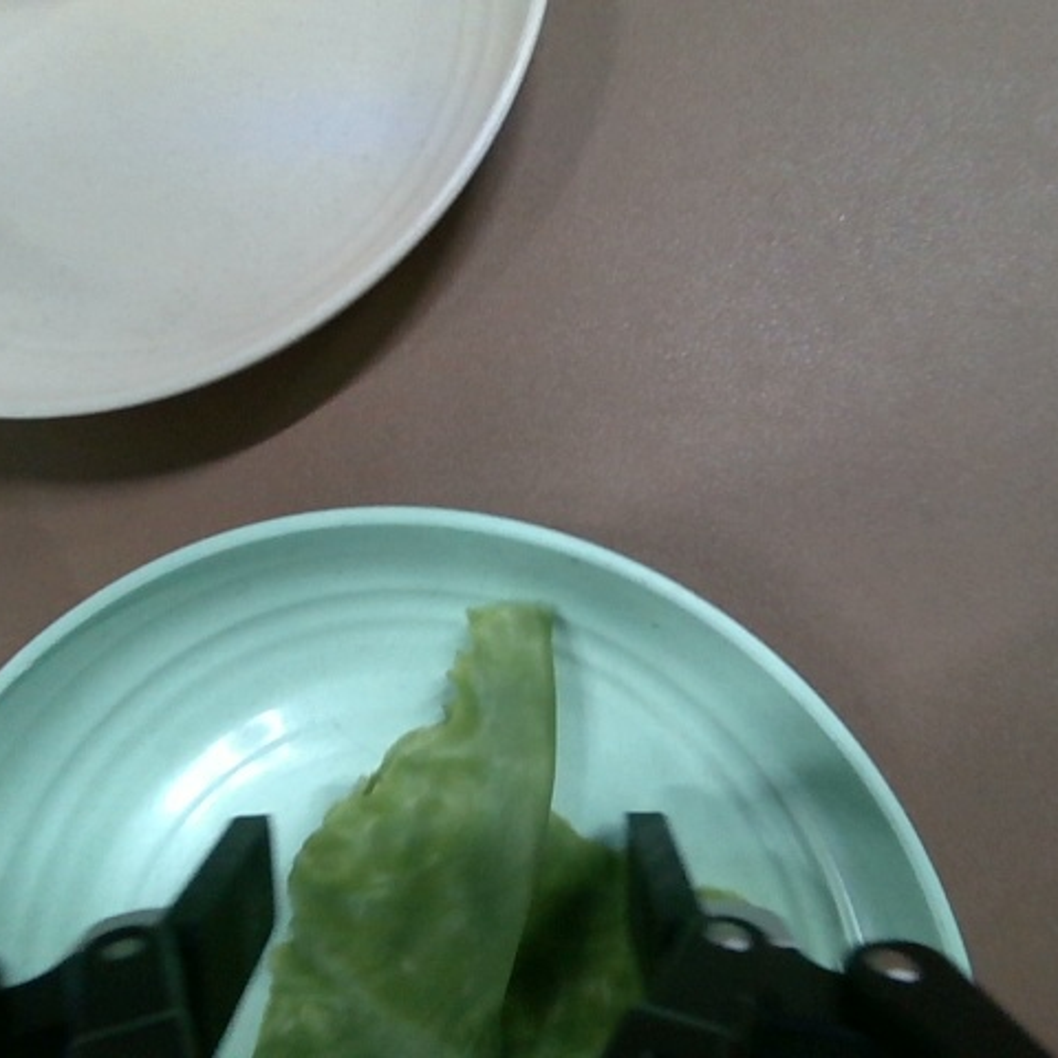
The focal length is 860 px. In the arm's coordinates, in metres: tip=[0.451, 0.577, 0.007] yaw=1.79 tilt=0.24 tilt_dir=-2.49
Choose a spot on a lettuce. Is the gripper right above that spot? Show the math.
Lettuce: pixel (435, 871)
Where the gripper would land: (449, 842)
Offset right in the picture ≈ 0.000 m
Offset up in the picture ≈ 0.000 m
Picture right, in the arm's axes = (cos(yaw), sin(yaw)) = (cos(1.79), sin(1.79)) = (-0.217, 0.976)
Picture up, in the arm's axes = (-sin(yaw), cos(yaw)) = (-0.976, -0.217)
Move = offset right · picture right + offset up · picture up = 0.000 · (-0.217, 0.976) + 0.000 · (-0.976, -0.217) = (0.000, 0.000) m
Target = tip + move = (0.451, 0.577) + (0.000, 0.000) = (0.451, 0.577) m
Distance to move = √(0.000² + 0.000²) = 0.000 m
Lined up (within 0.02 m)? 0.000 < 0.02, so yes
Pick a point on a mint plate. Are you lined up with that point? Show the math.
Mint plate: pixel (148, 706)
Where the gripper would land: (449, 842)
Offset right in the picture ≈ -0.052 m
Offset up in the picture ≈ 0.028 m
Picture right, in the arm's axes = (cos(yaw), sin(yaw)) = (cos(1.79), sin(1.79)) = (-0.217, 0.976)
Picture up, in the arm's axes = (-sin(yaw), cos(yaw)) = (-0.976, -0.217)
Move = offset right · picture right + offset up · picture up = -0.052 · (-0.217, 0.976) + 0.028 · (-0.976, -0.217) = (-0.016, -0.057) m
Target = tip + move = (0.451, 0.577) + (-0.016, -0.057) = (0.435, 0.520) m
Distance to move = √((-0.016)² + (-0.057)²) = 0.059 m
Lined up (within 0.02 m)? 0.059 ≥ 0.02, so no
